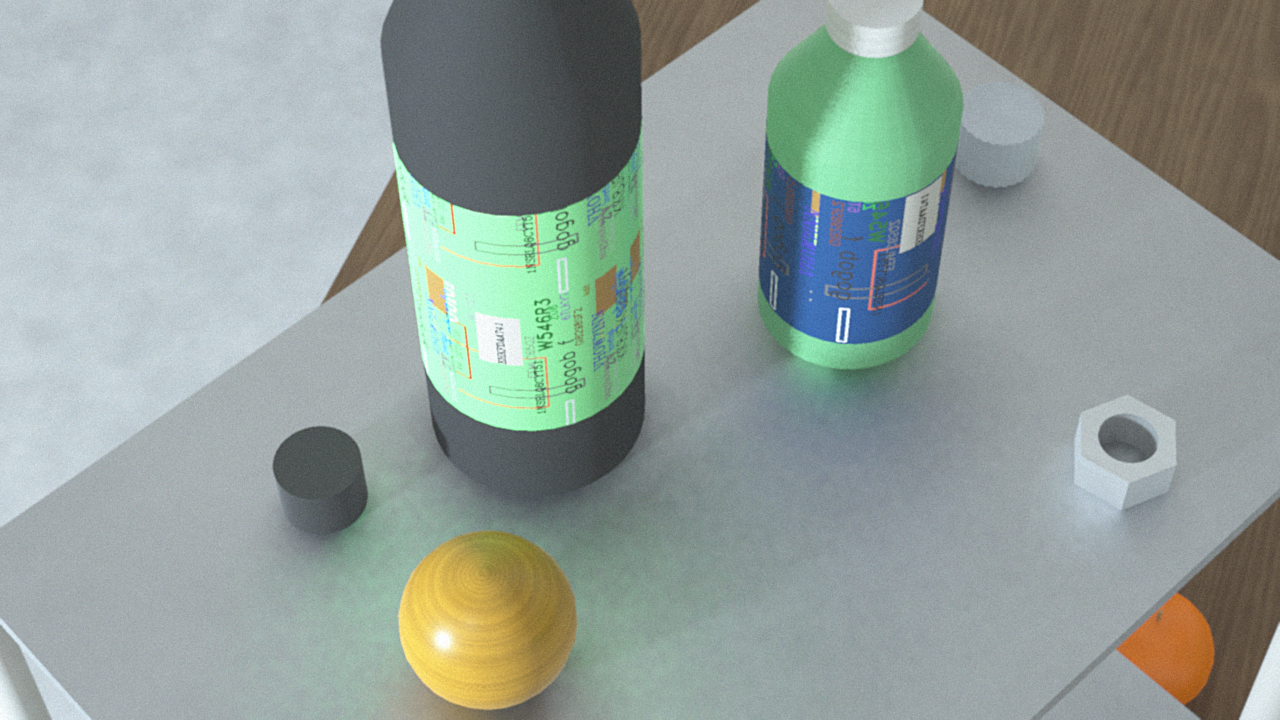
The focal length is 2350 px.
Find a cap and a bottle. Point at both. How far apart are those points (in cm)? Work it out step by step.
Cap: at (999, 134), depth: about 87.8 cm
Bottle: at (857, 185), depth: about 76.4 cm
Difference in the image plane: about 6.9 cm
Depth difference = 87.8 - 76.4 = 11.4 cm
Total distance = sqrt(difference in the image plane^2 + depth difference^2) = sqrt(6.9^2 + 11.4^2) = 13.3 cm
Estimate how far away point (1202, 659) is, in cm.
142.2
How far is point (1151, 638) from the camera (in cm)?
141.5
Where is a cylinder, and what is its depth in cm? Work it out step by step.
Position in the image: (320, 480)
Edges: (310, 427), (331, 533)
Size in the image = sqrt((331 - 310)^2 + (533 - 427)^2) = 108 px
True size: about 3.7 cm
Distance = focal length * true size / size in the image = 2350 * 3.7 / 108 = 80.5 cm
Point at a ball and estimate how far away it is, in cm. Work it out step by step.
Position in the image: (488, 620)
Edges: (399, 620), (576, 620)
Size in the image = 576 - 399 = 177 px
True size: about 5.5 cm
Distance = focal length * true size / size in the image = 2350 * 5.5 / 177 = 73.0 cm
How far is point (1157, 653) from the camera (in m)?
1.412
